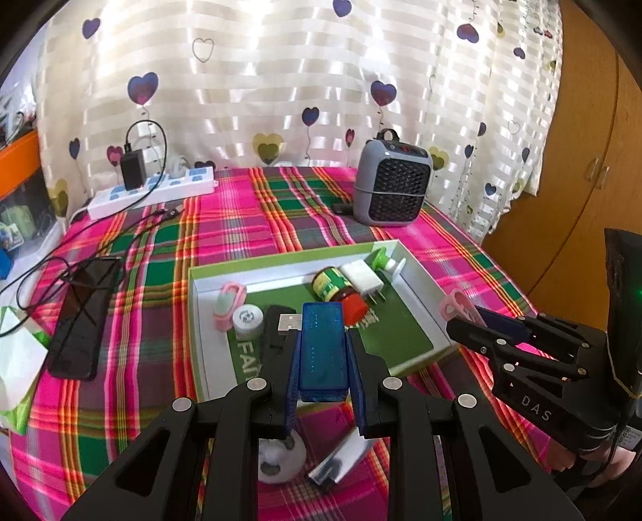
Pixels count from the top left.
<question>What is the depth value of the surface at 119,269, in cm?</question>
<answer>Approximately 22.9 cm.</answer>
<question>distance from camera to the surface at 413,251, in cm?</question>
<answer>I'd say 33.9 cm.</answer>
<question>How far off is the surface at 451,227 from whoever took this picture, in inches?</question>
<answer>16.9 in.</answer>
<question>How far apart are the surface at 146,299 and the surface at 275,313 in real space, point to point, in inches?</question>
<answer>Around 5.6 in.</answer>
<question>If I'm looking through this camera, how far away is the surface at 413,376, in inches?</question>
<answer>Its depth is about 7.9 in.</answer>
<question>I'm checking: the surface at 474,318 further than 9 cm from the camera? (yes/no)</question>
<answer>Yes</answer>
